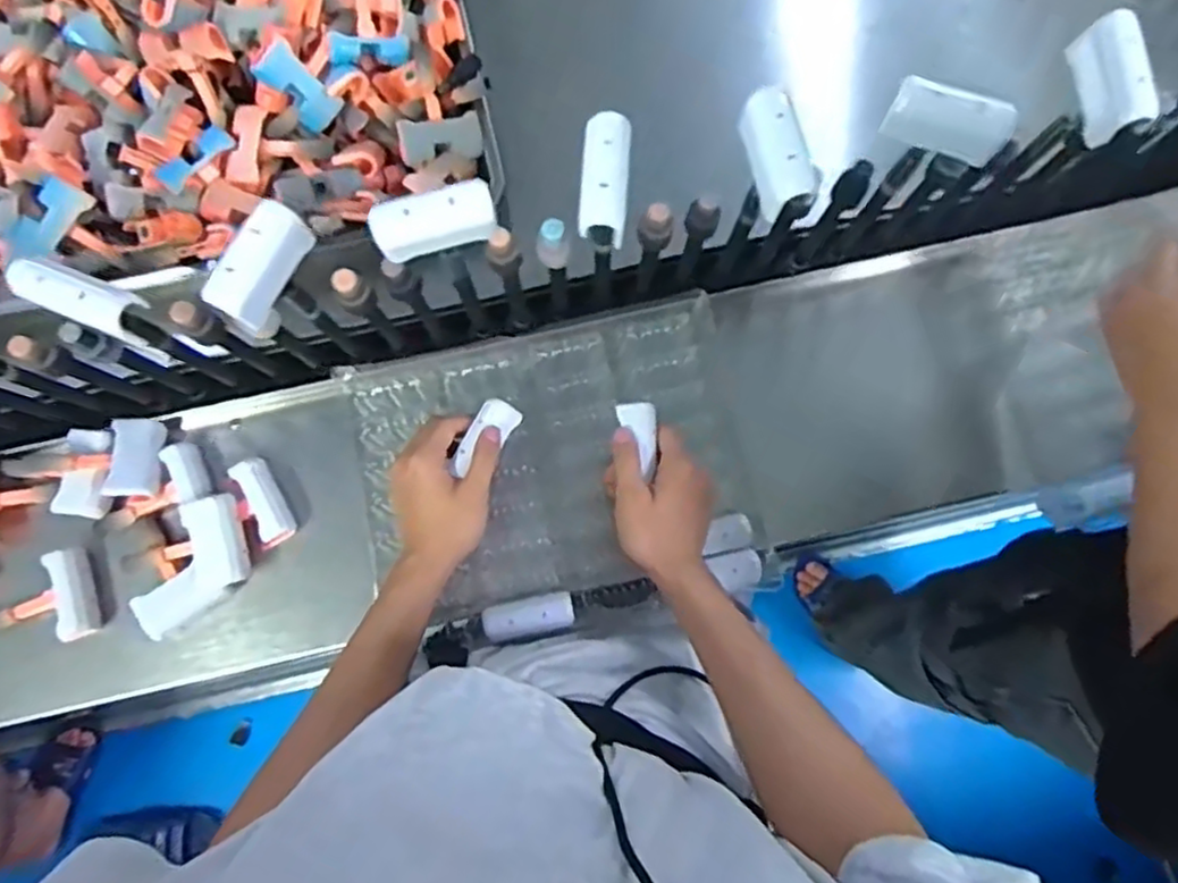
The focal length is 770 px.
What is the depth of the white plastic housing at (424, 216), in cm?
48.9
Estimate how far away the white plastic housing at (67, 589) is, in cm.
68.1
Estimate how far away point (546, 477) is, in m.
0.676
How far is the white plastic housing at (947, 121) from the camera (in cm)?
50.1
